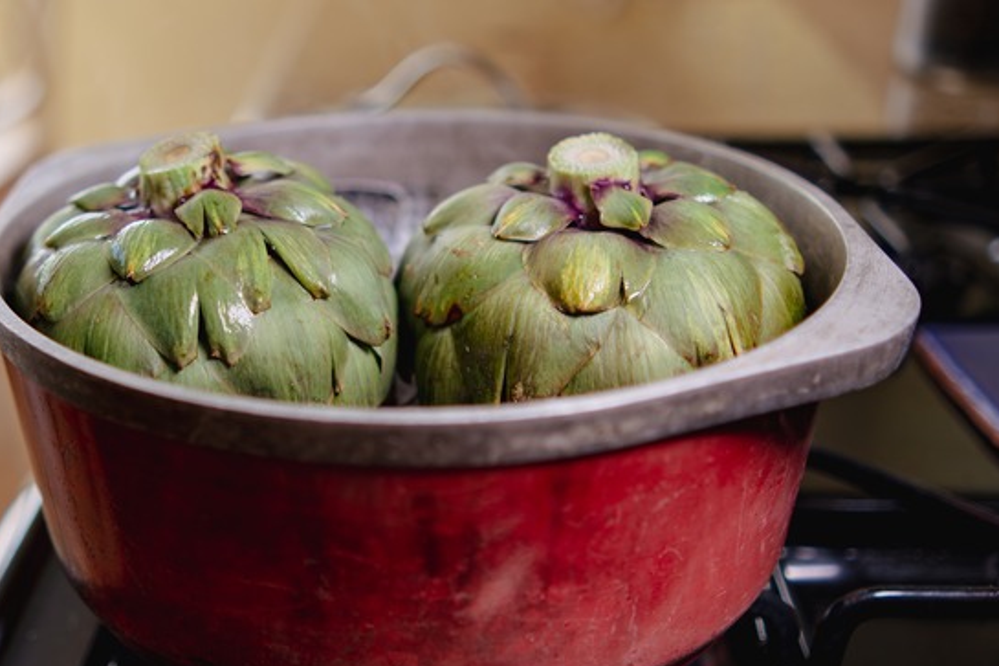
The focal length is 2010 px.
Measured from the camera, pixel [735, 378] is 53.2 centimetres away.
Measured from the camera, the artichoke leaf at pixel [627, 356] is 59.5 centimetres away.
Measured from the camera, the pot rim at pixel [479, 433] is 51.7 centimetres away.
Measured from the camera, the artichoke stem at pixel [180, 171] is 62.8 centimetres away.
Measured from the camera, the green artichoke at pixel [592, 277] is 59.9 centimetres away.
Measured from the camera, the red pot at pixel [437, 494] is 53.3 centimetres away.
